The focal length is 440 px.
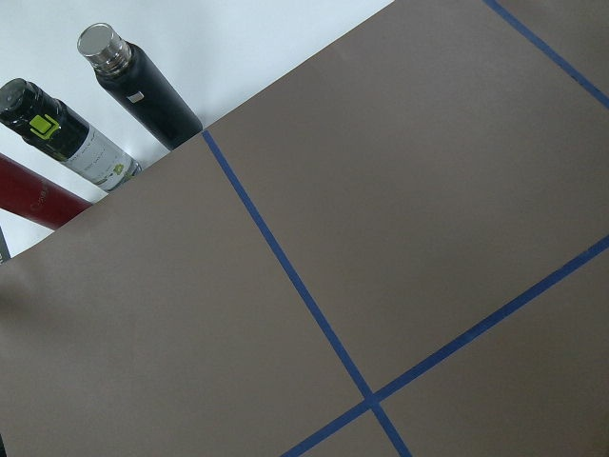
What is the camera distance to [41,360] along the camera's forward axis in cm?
55.3

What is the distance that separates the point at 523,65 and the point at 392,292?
1.055ft

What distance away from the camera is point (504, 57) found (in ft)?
1.782

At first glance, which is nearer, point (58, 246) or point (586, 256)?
point (586, 256)

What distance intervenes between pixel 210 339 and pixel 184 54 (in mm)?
509

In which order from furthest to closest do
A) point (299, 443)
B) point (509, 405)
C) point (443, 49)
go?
point (443, 49) > point (299, 443) > point (509, 405)

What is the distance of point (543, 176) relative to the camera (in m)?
0.489

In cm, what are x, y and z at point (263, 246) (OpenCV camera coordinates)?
(-5.0, 1.9, 53.6)

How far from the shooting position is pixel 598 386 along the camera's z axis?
1.372 feet

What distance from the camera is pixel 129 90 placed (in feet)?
1.873

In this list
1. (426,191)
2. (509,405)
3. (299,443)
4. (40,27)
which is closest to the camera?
(509,405)

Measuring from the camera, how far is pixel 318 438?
457mm

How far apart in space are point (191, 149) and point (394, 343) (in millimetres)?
362

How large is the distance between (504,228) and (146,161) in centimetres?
54.0

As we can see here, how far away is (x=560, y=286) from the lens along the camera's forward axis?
1.482 ft

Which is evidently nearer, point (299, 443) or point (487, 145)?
point (299, 443)

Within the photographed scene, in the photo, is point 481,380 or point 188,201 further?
point 188,201

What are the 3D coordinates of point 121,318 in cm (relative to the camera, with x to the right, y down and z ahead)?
(-22.7, 10.9, 54.7)

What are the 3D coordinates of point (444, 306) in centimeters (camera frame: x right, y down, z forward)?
(14.9, 8.1, 47.0)

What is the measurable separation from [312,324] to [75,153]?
0.399m

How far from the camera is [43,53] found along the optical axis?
0.842 meters

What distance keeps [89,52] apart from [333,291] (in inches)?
16.11

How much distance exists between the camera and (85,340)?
1.799 feet
